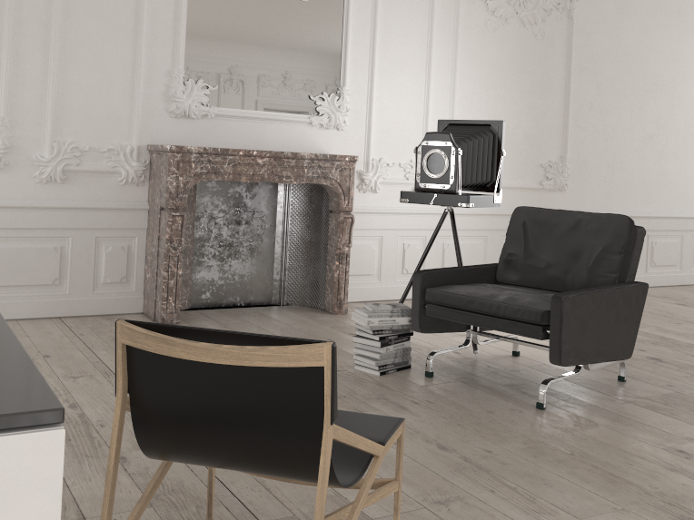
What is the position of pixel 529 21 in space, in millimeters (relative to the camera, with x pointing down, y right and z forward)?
(-2294, 1757, 7493)

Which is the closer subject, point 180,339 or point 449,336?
point 180,339

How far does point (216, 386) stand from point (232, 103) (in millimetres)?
4496

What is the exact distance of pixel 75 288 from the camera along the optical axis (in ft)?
18.9

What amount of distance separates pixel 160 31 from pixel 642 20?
5.24 metres

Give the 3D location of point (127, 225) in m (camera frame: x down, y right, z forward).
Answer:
(-0.25, -1.59, 5.87)

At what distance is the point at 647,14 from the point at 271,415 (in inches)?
307

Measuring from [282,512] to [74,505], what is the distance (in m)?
0.69

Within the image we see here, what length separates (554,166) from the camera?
25.8ft

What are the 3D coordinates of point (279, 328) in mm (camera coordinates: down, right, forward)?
(473, -469, 5707)

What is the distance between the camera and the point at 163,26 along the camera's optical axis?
5811 millimetres

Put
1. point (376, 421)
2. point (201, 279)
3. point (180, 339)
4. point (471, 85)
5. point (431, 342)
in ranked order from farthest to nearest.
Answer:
1. point (471, 85)
2. point (201, 279)
3. point (431, 342)
4. point (376, 421)
5. point (180, 339)

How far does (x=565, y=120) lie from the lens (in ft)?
25.9

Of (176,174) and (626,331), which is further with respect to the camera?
(176,174)

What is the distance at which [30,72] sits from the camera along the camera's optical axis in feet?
17.8

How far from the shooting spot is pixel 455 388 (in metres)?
4.39

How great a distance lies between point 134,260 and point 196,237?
21.0 inches

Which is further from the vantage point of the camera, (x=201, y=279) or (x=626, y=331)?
(x=201, y=279)

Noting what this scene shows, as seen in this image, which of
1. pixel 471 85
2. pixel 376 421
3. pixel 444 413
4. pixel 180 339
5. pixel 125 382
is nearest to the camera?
pixel 180 339

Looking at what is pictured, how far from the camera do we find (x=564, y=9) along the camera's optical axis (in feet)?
25.3

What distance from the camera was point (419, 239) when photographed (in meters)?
7.18

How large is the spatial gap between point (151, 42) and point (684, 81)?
19.6 ft

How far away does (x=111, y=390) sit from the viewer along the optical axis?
161 inches
